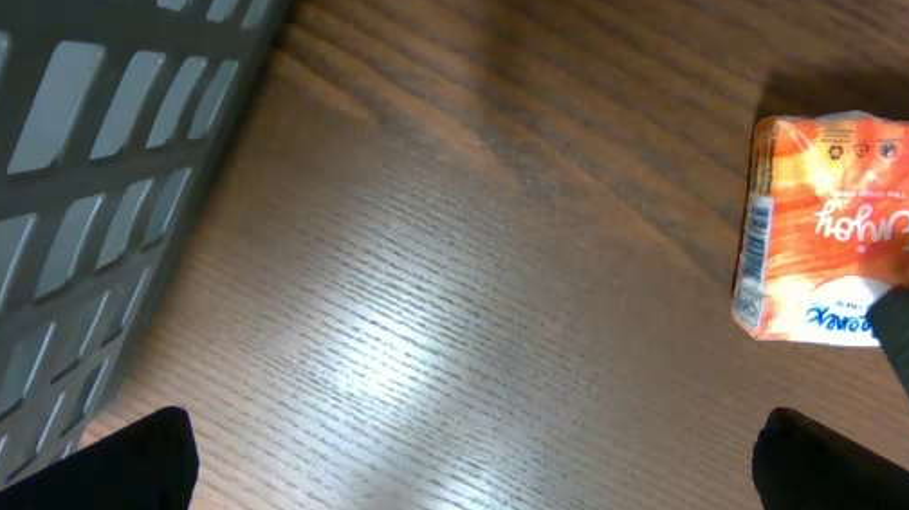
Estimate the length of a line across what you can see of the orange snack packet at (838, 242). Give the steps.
True size: about 7.4 cm
Edge pixels: (826, 342), (855, 112)
Apparent size = sqrt((855 - 826)^2 + (342 - 112)^2) = 232 px
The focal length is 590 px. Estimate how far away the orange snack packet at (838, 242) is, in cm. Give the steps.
Depth = focal length * true size / apparent size = 590 * 7.4 / 232 = 18.8 cm
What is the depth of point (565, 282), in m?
0.225
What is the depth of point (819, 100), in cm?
20.6
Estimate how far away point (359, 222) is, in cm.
22.8
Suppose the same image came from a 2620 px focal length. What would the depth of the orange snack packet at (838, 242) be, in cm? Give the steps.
Depth = focal length * true size / apparent size = 2620 * 7.4 / 232 = 83.6 cm
